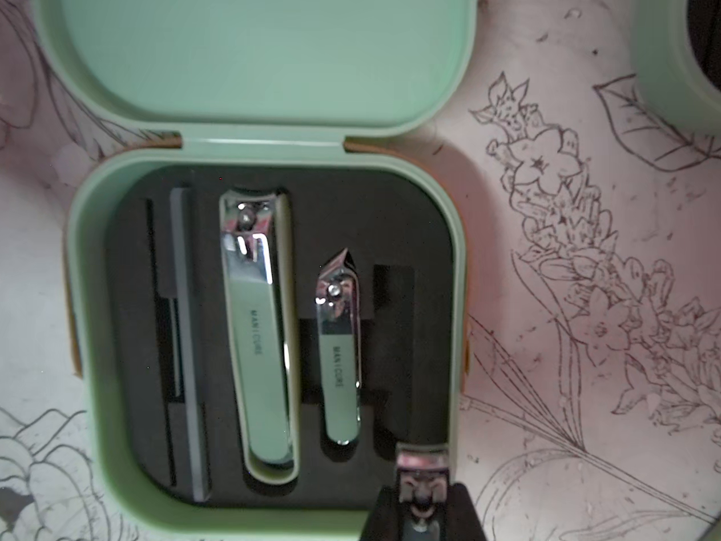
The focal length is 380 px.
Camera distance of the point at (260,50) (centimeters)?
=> Around 10.9 centimeters.
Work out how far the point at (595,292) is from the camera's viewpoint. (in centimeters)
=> The depth is 11.5 centimeters.
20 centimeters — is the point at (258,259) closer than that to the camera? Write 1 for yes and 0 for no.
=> 1
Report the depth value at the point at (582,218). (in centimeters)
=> Close to 11.3 centimeters.
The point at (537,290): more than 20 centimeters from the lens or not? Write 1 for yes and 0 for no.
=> 0
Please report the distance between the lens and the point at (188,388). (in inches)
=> About 4.8 inches from the camera.
